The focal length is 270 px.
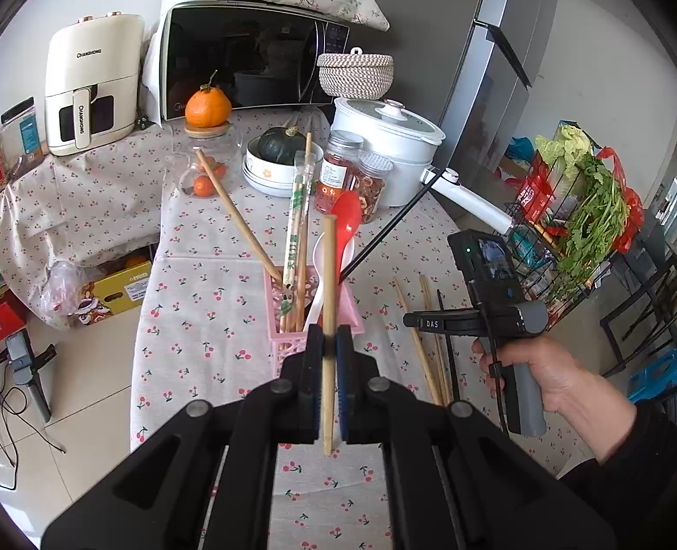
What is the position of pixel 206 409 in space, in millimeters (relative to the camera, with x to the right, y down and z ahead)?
(-38, 40, 65)

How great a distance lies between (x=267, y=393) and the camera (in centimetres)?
7.5

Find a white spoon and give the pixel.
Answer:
[319,264]

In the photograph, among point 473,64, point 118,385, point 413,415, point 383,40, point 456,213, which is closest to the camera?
point 413,415

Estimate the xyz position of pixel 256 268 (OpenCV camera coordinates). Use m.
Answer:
(-0.112, -0.009, 0.357)

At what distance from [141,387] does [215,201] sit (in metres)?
0.33

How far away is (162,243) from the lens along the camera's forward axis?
1.121ft

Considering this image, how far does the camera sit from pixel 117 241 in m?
0.44

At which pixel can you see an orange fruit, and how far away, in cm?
(208, 107), 32.9 cm

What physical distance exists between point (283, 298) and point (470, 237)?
0.18 meters

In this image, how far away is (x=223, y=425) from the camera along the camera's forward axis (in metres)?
0.07

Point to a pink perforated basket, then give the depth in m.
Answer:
(280, 348), 0.213 m

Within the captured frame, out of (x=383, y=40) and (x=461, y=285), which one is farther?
(x=383, y=40)

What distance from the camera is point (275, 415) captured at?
0.07 metres

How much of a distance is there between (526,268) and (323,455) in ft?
1.90

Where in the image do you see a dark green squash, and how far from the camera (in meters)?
(279, 146), 0.428 meters

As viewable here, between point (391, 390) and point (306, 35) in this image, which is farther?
point (306, 35)

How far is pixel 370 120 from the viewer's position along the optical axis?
0.40m

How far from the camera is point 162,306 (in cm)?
27.9

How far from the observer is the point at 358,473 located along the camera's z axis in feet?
0.69

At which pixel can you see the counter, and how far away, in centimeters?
(201,322), 28.4 centimeters

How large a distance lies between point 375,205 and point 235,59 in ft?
1.38

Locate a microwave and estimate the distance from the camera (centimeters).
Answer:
(253, 56), 40.3 centimeters
